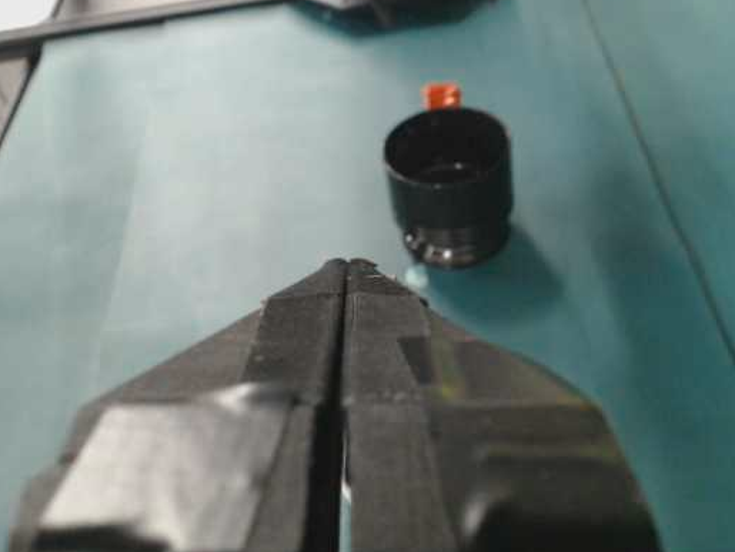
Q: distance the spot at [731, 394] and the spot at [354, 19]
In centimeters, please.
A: 45.2
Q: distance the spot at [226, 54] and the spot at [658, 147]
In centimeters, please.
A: 35.3
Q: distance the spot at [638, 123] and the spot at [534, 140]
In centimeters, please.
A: 6.8
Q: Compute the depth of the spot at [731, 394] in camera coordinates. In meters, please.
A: 0.413
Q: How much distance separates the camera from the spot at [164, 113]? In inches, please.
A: 26.5
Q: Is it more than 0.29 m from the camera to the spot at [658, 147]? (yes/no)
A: yes
